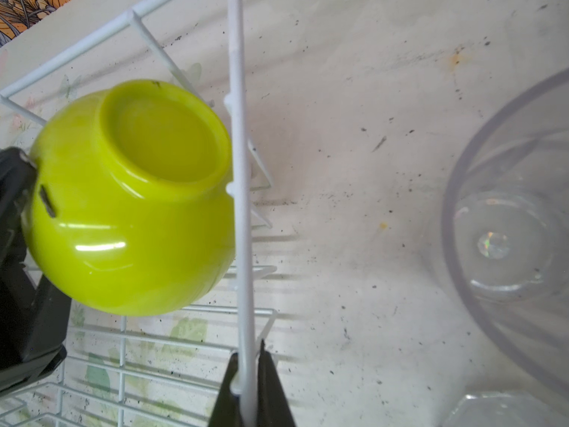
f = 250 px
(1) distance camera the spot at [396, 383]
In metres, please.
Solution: Around 0.155 metres
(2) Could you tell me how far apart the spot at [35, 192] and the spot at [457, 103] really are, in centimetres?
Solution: Around 21.7 centimetres
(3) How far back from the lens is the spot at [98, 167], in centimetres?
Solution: Around 8.2 centimetres
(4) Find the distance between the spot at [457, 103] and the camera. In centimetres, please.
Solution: Around 16.6 centimetres
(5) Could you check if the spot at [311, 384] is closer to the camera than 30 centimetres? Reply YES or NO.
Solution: YES
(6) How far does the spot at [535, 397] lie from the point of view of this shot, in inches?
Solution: Around 5.5 inches
